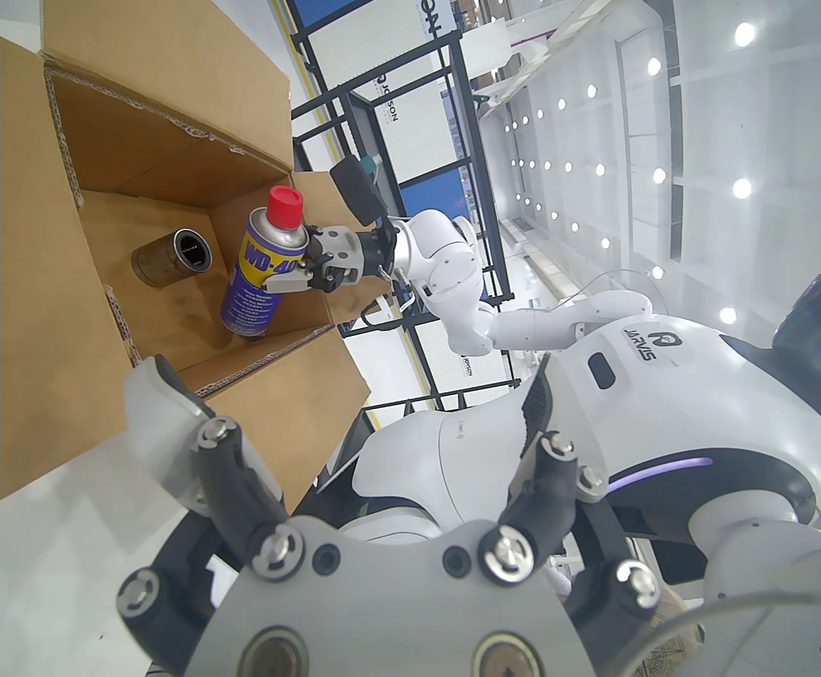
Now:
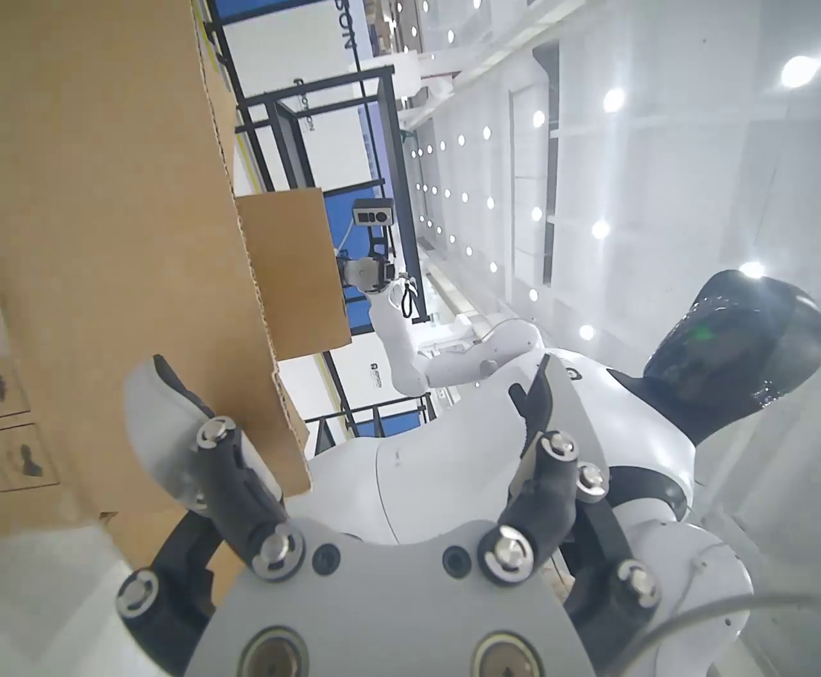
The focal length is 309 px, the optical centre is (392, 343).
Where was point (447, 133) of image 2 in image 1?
[545, 99]
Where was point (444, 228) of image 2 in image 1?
[544, 204]
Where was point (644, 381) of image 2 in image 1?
[773, 351]
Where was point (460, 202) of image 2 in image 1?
[562, 173]
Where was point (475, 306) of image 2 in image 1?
[583, 289]
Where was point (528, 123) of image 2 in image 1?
[641, 73]
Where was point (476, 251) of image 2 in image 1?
[583, 226]
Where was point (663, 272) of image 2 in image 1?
out of view
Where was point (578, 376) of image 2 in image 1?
[679, 341]
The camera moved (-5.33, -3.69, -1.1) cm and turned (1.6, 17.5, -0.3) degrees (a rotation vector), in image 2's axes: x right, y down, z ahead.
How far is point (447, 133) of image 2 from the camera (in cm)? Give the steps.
Same point in image 1: (545, 99)
Lens distortion: too large to triangulate
Depth ≈ 559.4 cm
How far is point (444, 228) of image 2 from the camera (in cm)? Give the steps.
Same point in image 1: (544, 204)
Lens distortion: small
With the camera's turn undone = (544, 204) rotated by (-1.6, -17.5, 0.3) degrees = (439, 227)
Disparity in x = 439 - 444 = -5 px, too small to triangulate
Depth ≈ 668.2 cm
